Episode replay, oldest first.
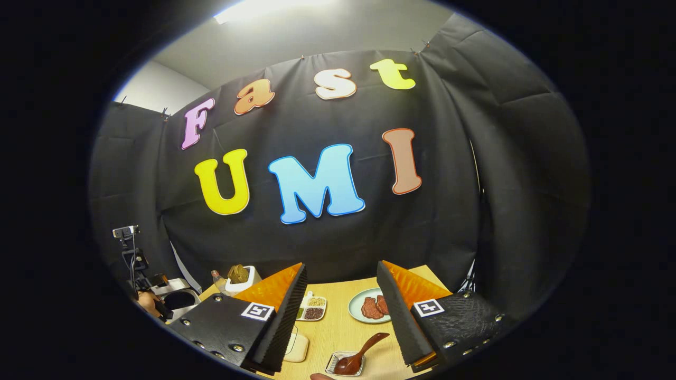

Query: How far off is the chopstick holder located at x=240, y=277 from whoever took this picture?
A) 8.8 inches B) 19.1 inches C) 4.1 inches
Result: B) 19.1 inches
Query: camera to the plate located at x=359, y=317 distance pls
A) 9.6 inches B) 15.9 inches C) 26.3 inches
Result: B) 15.9 inches
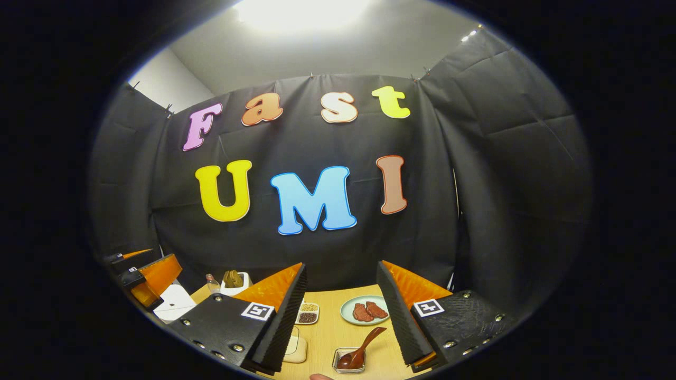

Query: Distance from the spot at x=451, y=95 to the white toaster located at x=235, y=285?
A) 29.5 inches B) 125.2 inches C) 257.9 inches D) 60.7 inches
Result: D) 60.7 inches
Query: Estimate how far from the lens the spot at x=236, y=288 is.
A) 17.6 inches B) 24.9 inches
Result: A) 17.6 inches
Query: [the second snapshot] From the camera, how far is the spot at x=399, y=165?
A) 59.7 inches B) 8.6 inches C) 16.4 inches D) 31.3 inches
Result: D) 31.3 inches
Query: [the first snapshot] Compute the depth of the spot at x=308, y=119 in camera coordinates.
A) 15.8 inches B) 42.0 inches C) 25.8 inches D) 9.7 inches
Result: C) 25.8 inches
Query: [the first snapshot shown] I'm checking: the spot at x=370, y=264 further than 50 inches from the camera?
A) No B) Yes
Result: A) No
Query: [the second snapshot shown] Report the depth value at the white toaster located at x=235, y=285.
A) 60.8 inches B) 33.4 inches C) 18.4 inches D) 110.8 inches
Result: C) 18.4 inches
